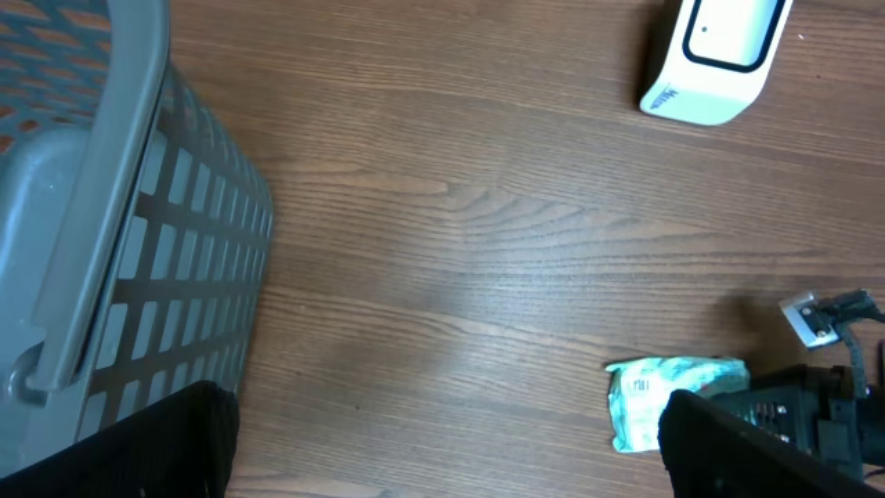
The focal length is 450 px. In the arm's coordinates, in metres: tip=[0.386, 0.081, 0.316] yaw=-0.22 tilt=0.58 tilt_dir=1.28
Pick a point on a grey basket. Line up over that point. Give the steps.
Grey basket: pixel (93, 140)
Spot straight below the gripper: (427, 328)
Gap right in the image ≈ -0.107 m
Gap up in the image ≈ 0.070 m
Image right, in the arm's axes = (cos(yaw), sin(yaw)) = (cos(-0.22), sin(-0.22)) = (0.976, -0.218)
Image up, in the arm's axes = (-sin(yaw), cos(yaw)) = (0.218, 0.976)
Move = gap right × image right + gap up × image up = -0.107 × (0.976, -0.218) + 0.070 × (0.218, 0.976) = (-0.089, 0.092) m
Goal = tip + move = (0.386, 0.081) + (-0.089, 0.092) = (0.297, 0.173) m
Length of the move = √((-0.089)² + 0.092²) = 0.128 m
Lined up already (within 0.02 m)? 0.128 ≥ 0.02, so no
